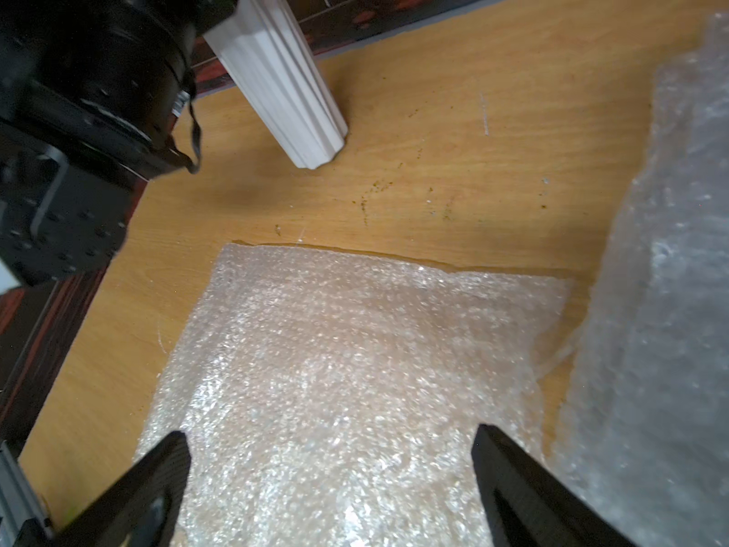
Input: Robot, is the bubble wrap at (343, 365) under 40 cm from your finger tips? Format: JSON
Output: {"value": true}
